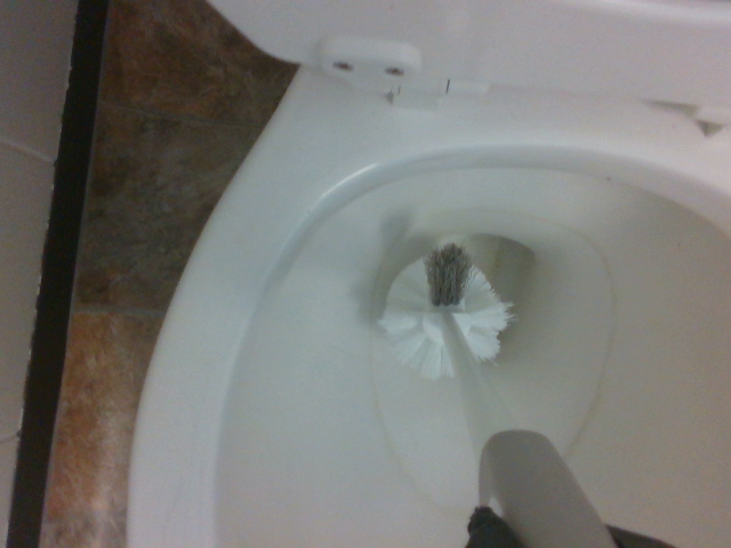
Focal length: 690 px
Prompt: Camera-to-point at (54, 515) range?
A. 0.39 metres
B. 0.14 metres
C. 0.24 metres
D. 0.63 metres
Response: D

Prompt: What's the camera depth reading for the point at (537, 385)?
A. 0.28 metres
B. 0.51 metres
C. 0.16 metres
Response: B

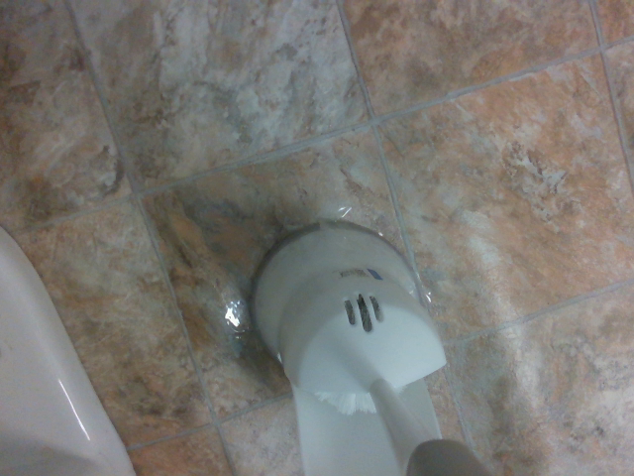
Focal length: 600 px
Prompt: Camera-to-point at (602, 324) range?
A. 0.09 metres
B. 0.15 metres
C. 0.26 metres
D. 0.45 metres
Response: D

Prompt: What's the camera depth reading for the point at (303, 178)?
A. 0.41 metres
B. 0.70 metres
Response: A

